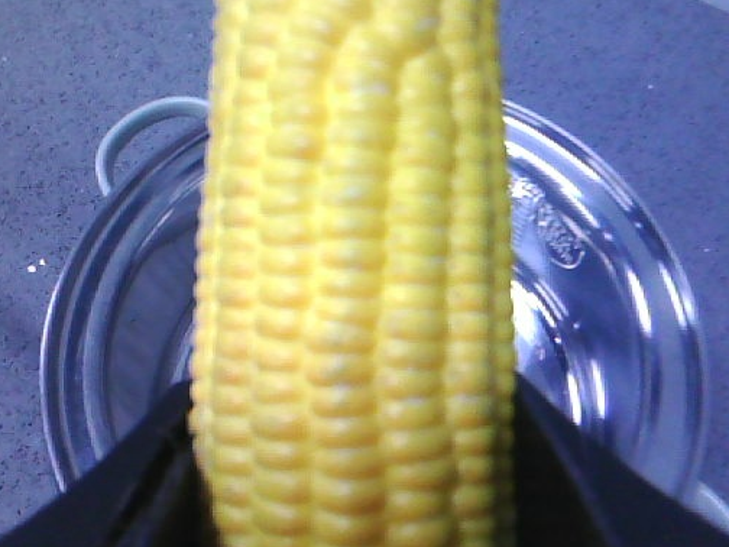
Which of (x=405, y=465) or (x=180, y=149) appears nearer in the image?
(x=405, y=465)

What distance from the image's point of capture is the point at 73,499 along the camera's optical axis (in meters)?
0.075

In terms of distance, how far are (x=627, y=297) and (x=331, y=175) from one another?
22.8 cm

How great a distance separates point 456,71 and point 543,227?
0.240 metres

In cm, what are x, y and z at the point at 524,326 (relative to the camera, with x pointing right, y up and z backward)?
(7.5, -2.4, -33.9)

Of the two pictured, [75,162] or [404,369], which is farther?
[75,162]

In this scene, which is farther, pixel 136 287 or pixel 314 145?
pixel 136 287

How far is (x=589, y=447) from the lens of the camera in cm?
9.1

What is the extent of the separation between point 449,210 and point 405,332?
0.016 metres

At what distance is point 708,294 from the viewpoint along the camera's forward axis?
1.375 ft

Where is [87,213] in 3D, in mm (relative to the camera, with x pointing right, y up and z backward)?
(-177, 38, -449)

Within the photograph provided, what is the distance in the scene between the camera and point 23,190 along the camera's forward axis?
45.7cm

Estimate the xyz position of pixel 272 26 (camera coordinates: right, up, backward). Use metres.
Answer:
(-0.011, 0.030, -0.086)

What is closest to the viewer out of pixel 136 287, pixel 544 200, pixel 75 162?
pixel 136 287

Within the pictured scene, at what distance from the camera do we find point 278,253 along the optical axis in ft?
0.274

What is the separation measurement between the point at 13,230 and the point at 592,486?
1.444 feet

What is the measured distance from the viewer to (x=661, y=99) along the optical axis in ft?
1.613

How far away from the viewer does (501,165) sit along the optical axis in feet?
0.315

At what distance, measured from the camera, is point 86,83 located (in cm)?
50.4

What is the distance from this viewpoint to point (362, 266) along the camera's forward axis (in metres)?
0.083

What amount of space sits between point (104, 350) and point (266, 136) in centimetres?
21.0

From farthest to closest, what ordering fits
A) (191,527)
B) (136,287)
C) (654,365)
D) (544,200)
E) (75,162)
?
(75,162), (544,200), (136,287), (654,365), (191,527)

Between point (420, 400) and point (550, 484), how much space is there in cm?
1.7
